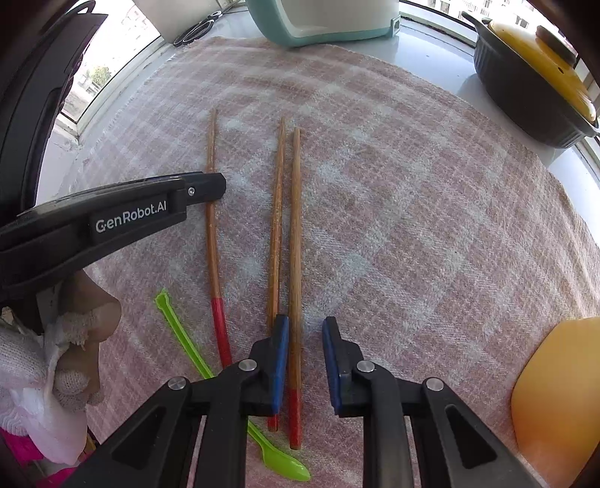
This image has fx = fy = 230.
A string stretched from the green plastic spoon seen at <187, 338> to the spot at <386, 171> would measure 175mm.
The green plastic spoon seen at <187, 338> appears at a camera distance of 141mm.
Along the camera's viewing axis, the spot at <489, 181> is 120mm out.
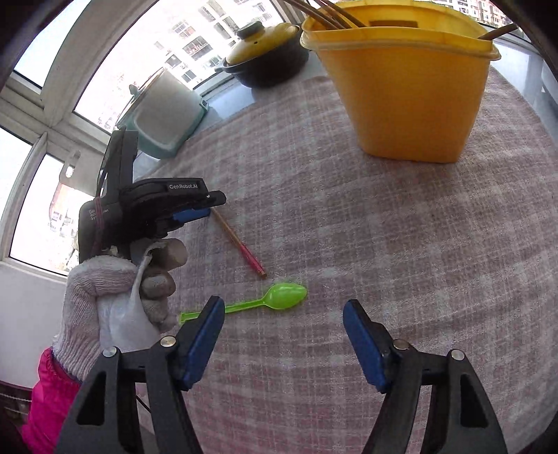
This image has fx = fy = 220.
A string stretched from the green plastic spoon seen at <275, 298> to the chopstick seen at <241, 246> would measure 74mm.
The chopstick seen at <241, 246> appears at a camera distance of 236mm.
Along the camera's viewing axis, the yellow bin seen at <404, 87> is 95mm out.
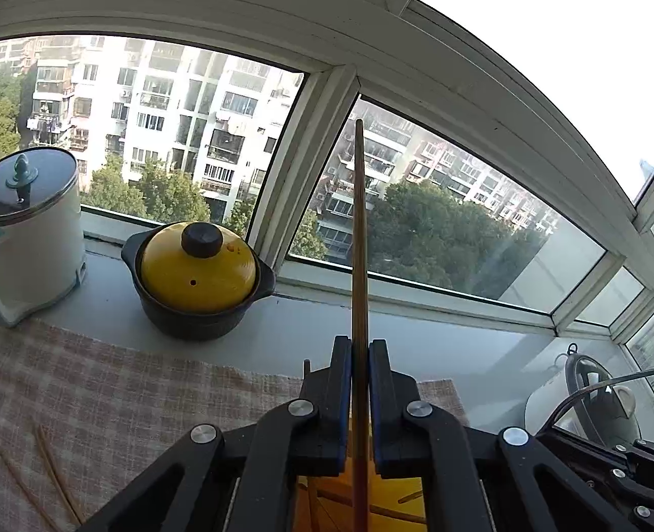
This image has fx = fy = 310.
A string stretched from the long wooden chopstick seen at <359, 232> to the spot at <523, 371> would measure 653mm.
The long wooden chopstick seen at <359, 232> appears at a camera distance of 148mm.
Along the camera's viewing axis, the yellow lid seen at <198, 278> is 322mm out.
